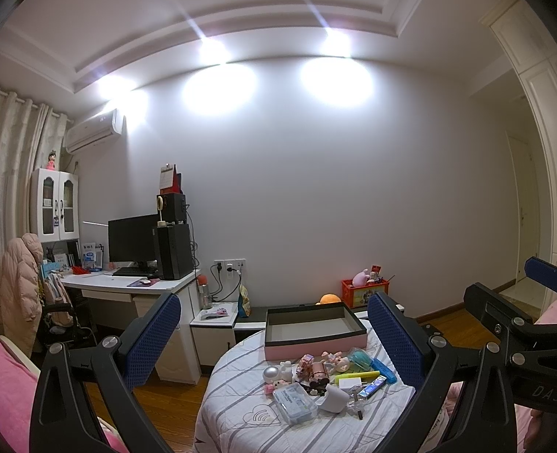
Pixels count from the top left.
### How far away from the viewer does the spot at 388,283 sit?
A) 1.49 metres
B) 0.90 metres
A

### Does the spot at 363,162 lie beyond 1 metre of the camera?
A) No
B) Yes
B

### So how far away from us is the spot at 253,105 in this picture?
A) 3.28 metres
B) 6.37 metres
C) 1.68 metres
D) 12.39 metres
C

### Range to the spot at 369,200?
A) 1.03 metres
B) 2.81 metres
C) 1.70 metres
C

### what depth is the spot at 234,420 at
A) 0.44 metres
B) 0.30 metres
B

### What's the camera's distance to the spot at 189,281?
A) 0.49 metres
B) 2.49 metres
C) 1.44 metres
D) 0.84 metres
C

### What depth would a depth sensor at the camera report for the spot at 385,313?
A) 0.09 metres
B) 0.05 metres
A

